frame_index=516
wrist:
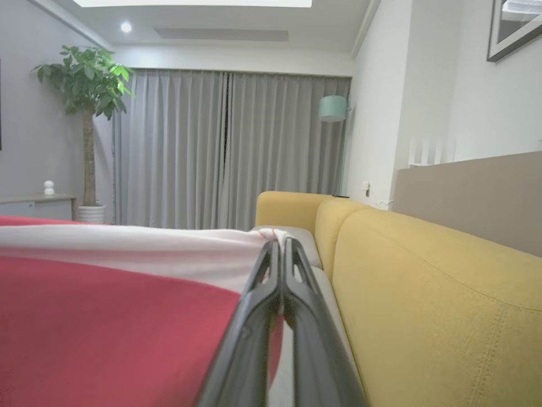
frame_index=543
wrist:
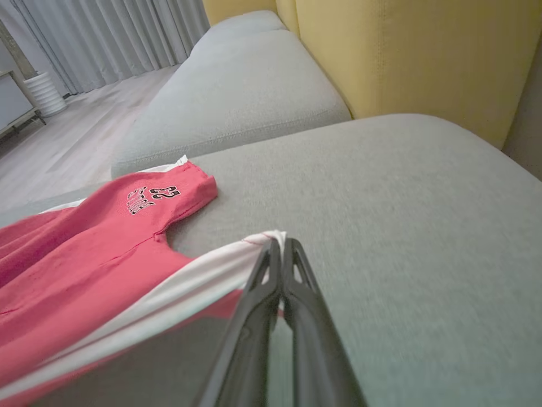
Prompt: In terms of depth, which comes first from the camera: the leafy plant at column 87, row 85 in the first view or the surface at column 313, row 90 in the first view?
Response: The leafy plant at column 87, row 85 in the first view

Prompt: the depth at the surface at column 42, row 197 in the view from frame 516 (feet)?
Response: 7.7 feet

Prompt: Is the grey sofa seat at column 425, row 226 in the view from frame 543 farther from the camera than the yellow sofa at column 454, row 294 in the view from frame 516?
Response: No

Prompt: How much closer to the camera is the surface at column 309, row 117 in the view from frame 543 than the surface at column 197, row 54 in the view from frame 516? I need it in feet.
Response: 9.7 feet

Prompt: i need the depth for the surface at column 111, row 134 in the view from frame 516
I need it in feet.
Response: 12.0 feet

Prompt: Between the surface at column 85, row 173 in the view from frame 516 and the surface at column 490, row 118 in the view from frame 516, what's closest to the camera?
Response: The surface at column 490, row 118 in the view from frame 516

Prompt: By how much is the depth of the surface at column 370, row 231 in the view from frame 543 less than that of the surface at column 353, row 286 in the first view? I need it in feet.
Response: 2.2 feet

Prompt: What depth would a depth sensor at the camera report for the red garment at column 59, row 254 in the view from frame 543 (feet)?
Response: 0.8 feet

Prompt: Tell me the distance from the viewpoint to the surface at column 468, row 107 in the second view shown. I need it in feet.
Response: 1.7 feet

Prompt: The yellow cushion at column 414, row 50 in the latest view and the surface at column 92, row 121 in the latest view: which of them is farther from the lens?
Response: The surface at column 92, row 121 in the latest view

